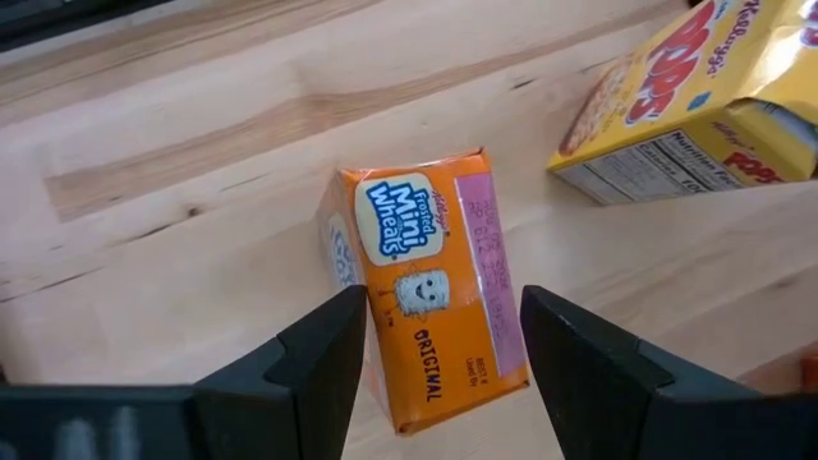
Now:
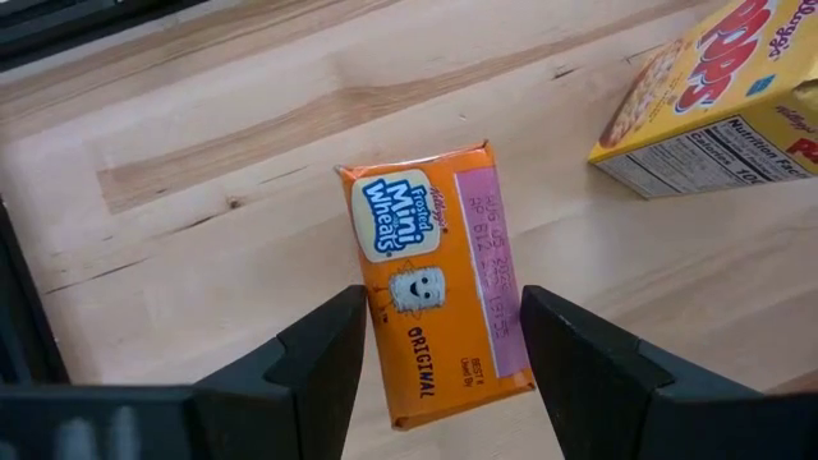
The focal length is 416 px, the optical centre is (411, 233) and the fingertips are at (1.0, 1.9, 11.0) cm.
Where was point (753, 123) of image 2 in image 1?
[693, 136]
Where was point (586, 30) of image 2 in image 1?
[545, 41]
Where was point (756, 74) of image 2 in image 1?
[695, 90]
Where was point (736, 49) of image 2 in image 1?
[680, 65]
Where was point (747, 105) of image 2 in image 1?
[688, 119]
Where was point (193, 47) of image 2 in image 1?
[148, 51]
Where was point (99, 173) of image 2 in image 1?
[46, 180]
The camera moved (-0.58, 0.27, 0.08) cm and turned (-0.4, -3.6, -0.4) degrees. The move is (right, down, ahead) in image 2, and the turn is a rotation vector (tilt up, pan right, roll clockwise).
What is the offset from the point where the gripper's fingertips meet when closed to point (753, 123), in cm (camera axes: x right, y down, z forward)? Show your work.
Match in image 1: (693, 136)
Lens distortion: small
With the camera's turn undone = (693, 136) rotated by (0.4, 3.6, 0.4) degrees = (734, 130)
Disparity in x = 734 - 753 = -19 px
Pixels from centre = 734 - 411 = 323 px
Depth = (focal length * move right - pixels from centre * move ahead) / disparity = (416 * (-0.58) - 323 * 0.08) / (-19) = (-241.28 - 25.84) / (-19) = -267.12 / (-19) = 14.1 cm
Right of the camera ~ 11.8 cm
Down from the camera ~ -3.8 cm
From the fingertips = (right, down, depth) - fingertips = (11.8, -3.8, 14.1) - (1.0, 1.9, 11.0) = (10.8, -5.7, 3.1) cm
Between the fingers? no
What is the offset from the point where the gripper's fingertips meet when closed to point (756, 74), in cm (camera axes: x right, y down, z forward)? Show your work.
Match in image 1: (695, 90)
Lens distortion: small
With the camera's turn undone = (695, 90) rotated by (0.4, 3.6, 0.4) degrees = (737, 82)
Disparity in x = 737 - 756 = -19 px
Pixels from centre = 737 - 411 = 326 px
Depth = (focal length * move right - pixels from centre * move ahead) / disparity = (416 * (-0.58) - 326 * 0.08) / (-19) = (-241.28 - 26.08) / (-19) = -267.36 / (-19) = 14.1 cm
Right of the camera ~ 11.9 cm
Down from the camera ~ -5.5 cm
From the fingertips = (right, down, depth) - fingertips = (11.9, -5.5, 14.1) - (1.0, 1.9, 11.0) = (10.9, -7.4, 3.1) cm
Between the fingers? no
